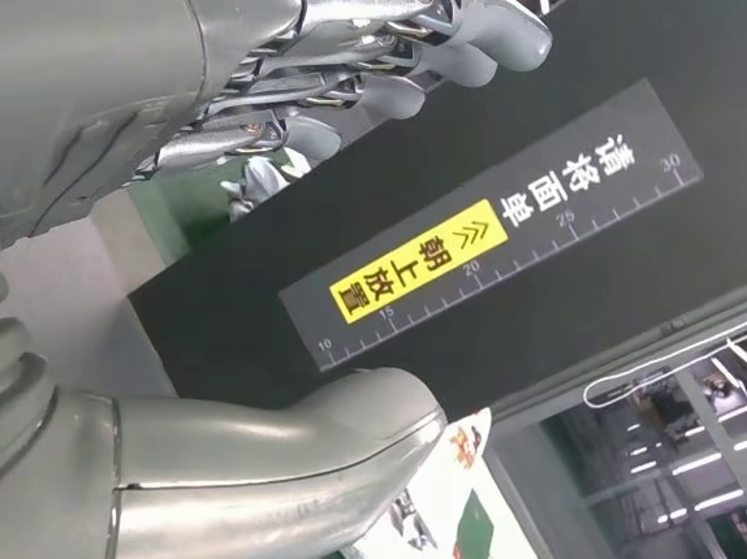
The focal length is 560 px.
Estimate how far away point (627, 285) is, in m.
0.26
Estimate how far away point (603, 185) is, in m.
0.26
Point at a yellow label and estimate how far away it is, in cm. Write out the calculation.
Pixel: (467, 234)
Endpoints: (339, 306), (497, 218)
Apparent size = sqrt((497 - 339)**2 + (306 - 218)**2) = 181 px
Physical size ~ 9.7 cm
Distance = focal length * physical size / apparent size = 560 * 9.7 / 181 = 30.0 cm
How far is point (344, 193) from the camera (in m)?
0.30
